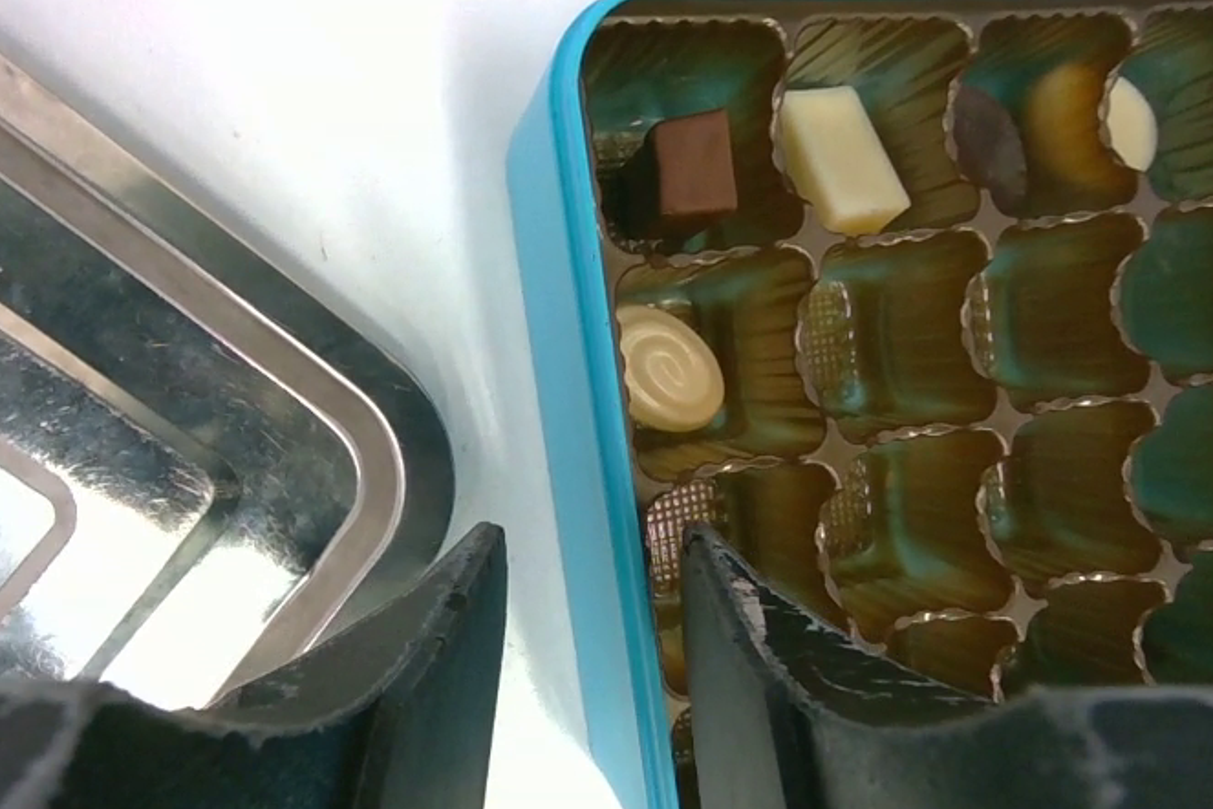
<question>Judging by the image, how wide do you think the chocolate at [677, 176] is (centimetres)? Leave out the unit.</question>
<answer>2.5</answer>
